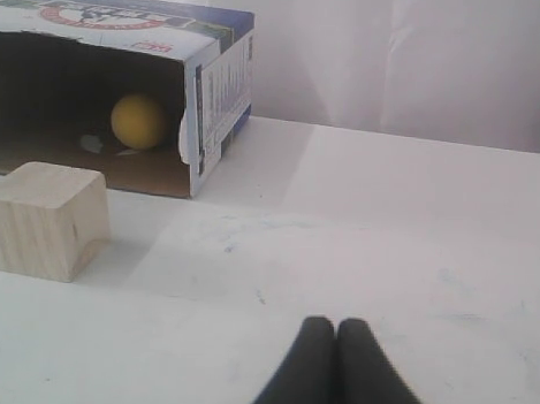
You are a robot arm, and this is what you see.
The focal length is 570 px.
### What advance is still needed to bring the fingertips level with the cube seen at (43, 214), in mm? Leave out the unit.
259

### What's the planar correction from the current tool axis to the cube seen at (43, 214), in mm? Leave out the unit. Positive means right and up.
-193, -67

